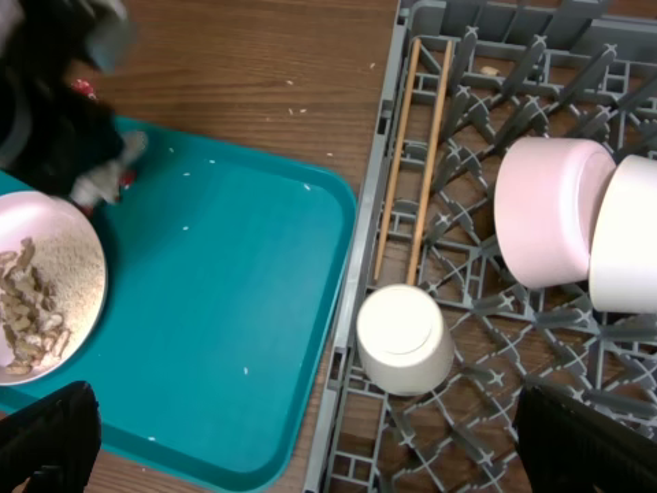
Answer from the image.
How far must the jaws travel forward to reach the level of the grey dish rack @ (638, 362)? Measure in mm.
215mm
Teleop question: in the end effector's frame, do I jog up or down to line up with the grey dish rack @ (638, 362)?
down
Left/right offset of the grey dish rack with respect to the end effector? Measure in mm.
right 266mm
